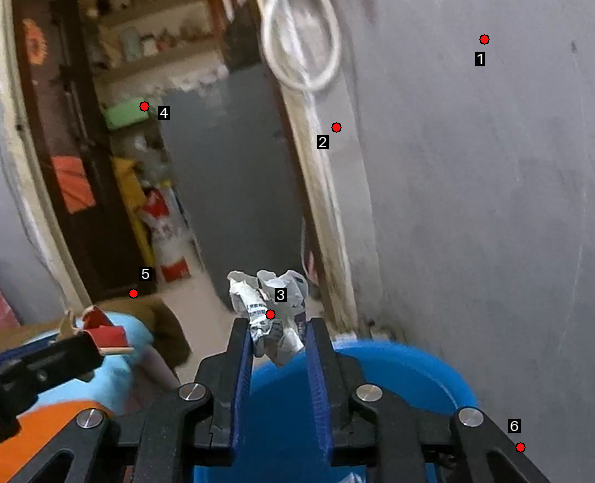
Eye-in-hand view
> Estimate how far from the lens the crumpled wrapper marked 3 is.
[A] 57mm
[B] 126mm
[B] 126mm
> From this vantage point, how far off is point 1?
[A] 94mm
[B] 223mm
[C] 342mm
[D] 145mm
[C] 342mm
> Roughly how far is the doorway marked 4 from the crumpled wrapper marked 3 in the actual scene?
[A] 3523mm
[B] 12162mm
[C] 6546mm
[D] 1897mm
[D] 1897mm
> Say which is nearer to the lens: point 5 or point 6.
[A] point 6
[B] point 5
[A] point 6
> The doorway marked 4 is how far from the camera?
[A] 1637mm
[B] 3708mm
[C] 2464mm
[A] 1637mm
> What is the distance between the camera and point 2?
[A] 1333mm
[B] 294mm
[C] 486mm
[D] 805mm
[D] 805mm
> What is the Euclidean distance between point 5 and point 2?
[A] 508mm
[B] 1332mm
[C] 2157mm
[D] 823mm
[B] 1332mm
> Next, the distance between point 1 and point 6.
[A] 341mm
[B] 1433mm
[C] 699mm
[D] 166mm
[C] 699mm
